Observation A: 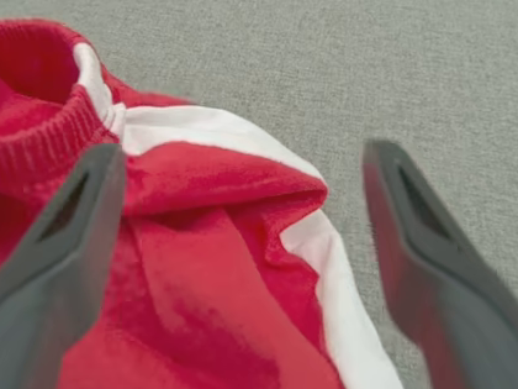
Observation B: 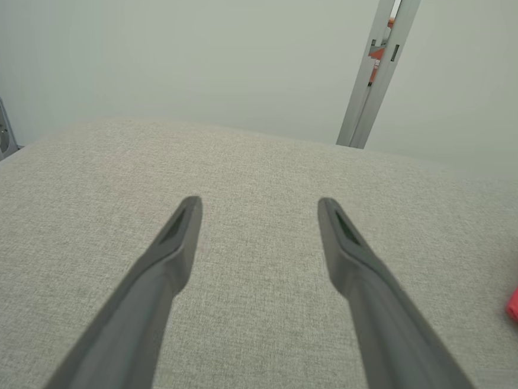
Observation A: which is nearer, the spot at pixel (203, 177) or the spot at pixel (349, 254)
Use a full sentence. Looking at the spot at pixel (203, 177) and the spot at pixel (349, 254), the camera sits closer to the spot at pixel (203, 177).
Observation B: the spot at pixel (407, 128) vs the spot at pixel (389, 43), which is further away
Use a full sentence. Out of the spot at pixel (407, 128) and the spot at pixel (389, 43), the one further from the camera is the spot at pixel (407, 128).
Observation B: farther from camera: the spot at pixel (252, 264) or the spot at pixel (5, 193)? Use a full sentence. Between the spot at pixel (252, 264) and the spot at pixel (5, 193), the one lying at greater depth is the spot at pixel (5, 193).
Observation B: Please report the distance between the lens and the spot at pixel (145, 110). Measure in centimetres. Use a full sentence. Judging by eye, the spot at pixel (145, 110) is 76.3 cm from the camera.
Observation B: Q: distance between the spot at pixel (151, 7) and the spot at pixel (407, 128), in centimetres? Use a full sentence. The actual distance between the spot at pixel (151, 7) and the spot at pixel (407, 128) is close to 67.5 cm.
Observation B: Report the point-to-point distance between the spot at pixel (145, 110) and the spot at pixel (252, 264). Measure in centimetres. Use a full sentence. The direct distance between the spot at pixel (145, 110) and the spot at pixel (252, 264) works out to 67.0 cm.
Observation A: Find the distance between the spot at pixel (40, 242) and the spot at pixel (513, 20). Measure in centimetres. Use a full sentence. The segment joining the spot at pixel (40, 242) and the spot at pixel (513, 20) has a length of 32.4 cm.
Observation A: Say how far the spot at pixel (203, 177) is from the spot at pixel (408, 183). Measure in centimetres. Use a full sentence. The distance from the spot at pixel (203, 177) to the spot at pixel (408, 183) is 9.3 cm.
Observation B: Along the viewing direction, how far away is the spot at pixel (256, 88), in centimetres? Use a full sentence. Judging by eye, the spot at pixel (256, 88) is 71.1 cm from the camera.
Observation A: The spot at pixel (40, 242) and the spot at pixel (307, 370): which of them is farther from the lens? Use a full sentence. Of the two, the spot at pixel (40, 242) and the spot at pixel (307, 370), the farther is the spot at pixel (307, 370).
